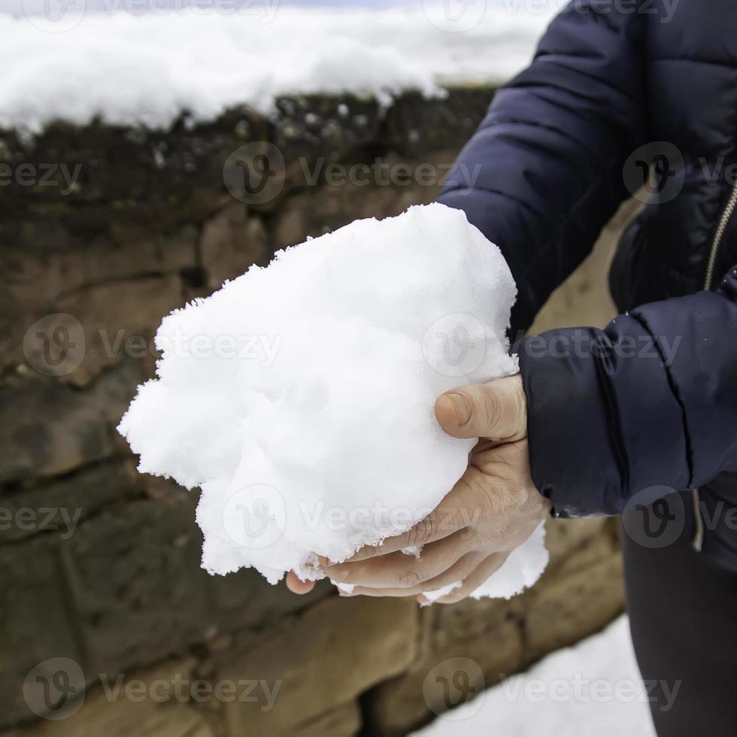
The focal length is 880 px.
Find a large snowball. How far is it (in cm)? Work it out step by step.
Location: (329, 394)
Edges: (198, 508), (495, 249)
Apparent size = sqrt((495 - 198)^2 + (508 - 249)^2) = 394 px
Actual size: about 23.0 cm
Distance = focal length * actual size / apparent size = 880 * 23.0 / 394 = 51.4 cm
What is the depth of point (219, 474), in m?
0.53
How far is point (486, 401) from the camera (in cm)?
48.7
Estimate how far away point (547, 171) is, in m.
0.62
